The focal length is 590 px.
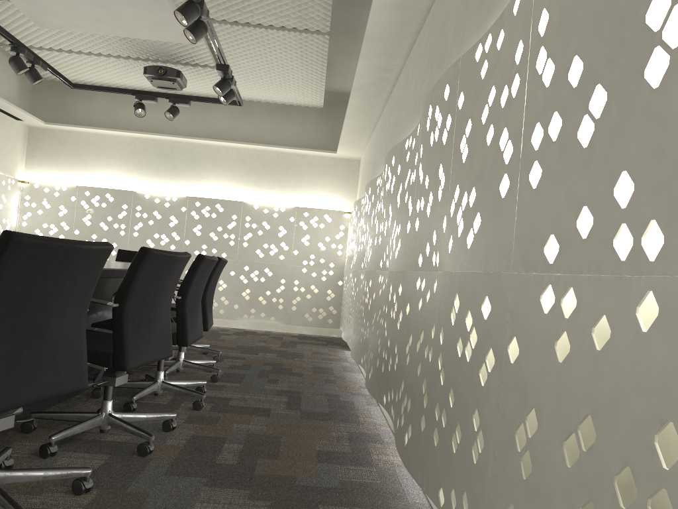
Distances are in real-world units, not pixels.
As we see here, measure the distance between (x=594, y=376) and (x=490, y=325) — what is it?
0.42m

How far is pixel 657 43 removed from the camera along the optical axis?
719mm

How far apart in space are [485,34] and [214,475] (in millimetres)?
1632

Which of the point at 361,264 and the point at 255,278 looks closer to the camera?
the point at 361,264

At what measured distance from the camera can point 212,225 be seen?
6.45m

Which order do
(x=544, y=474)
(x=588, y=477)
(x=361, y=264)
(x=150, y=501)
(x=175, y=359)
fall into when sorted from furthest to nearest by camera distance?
(x=361, y=264), (x=175, y=359), (x=150, y=501), (x=544, y=474), (x=588, y=477)

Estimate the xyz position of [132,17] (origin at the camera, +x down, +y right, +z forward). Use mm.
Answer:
(-1437, -1256, 3564)

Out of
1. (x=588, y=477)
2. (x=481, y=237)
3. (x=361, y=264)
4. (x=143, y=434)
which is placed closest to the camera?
(x=588, y=477)

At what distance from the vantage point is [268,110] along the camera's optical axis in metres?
6.65

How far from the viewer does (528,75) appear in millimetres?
1162

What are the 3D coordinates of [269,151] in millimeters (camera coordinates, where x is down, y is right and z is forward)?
(-1165, -783, 6642)

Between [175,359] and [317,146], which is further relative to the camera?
[317,146]

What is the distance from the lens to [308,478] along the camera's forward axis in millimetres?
2048

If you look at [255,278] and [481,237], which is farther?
[255,278]

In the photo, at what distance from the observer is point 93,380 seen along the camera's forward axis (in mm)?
2198

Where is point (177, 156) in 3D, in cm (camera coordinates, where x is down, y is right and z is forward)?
(-110, -182, 659)

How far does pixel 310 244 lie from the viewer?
6.50m

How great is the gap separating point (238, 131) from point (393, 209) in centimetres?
409

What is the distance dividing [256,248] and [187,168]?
3.99 feet

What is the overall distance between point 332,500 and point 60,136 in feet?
19.5

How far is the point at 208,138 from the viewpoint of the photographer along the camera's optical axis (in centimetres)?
638

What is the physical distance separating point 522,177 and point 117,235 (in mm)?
5942

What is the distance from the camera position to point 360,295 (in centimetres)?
445
